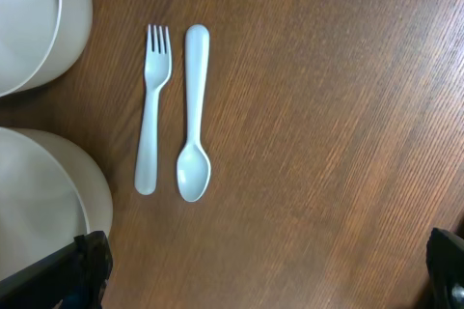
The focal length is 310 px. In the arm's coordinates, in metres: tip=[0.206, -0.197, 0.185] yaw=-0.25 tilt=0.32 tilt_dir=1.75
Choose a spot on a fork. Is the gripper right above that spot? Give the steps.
Fork: at (157, 71)
Spot straight below the gripper: (290, 142)
Gap right in the image: about -0.124 m
Gap up in the image: about 0.063 m
Image right, in the arm's axes = (cos(yaw), sin(yaw)) = (cos(-0.25), sin(-0.25)) = (0.969, -0.247)
Image up, in the arm's axes = (-sin(yaw), cos(yaw)) = (0.247, 0.969)
Move = gap right * image right + gap up * image up = -0.124 * (0.969, -0.247) + 0.063 * (0.247, 0.969) = (-0.105, 0.092) m
New position = tip + move = (0.206, -0.197) + (-0.105, 0.092) = (0.101, -0.105) m
Length of the move = sqrt((-0.105)^2 + 0.092^2) = 0.140 m
Lined up (within 0.02 m)? 0.140 >= 0.02, so no
